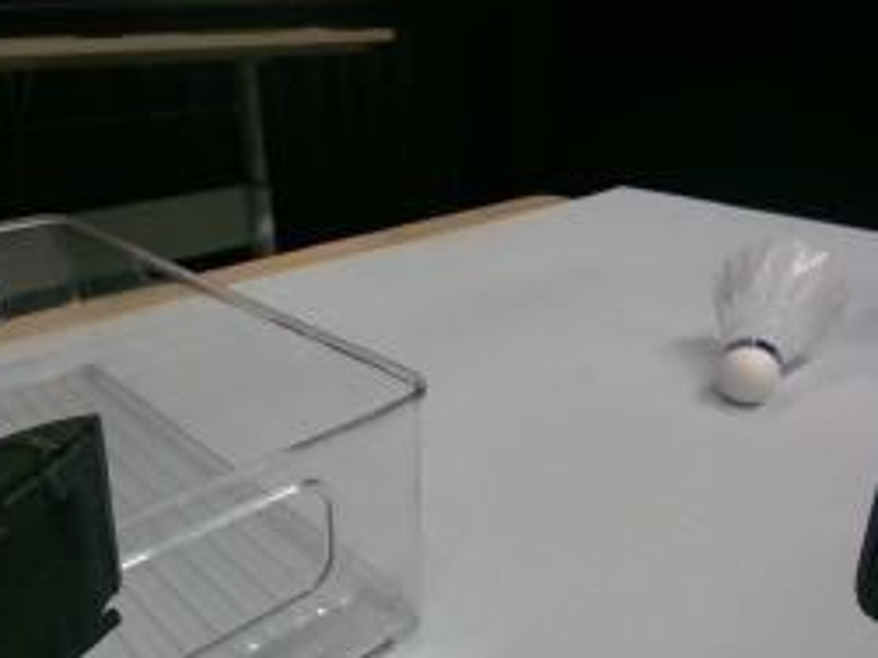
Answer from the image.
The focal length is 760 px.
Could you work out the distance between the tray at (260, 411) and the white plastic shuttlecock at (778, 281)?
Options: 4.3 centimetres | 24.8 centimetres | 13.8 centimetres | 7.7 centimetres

24.8 centimetres

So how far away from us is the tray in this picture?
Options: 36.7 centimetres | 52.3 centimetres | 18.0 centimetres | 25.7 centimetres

25.7 centimetres

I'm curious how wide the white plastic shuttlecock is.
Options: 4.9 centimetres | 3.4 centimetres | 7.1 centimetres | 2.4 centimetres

7.1 centimetres

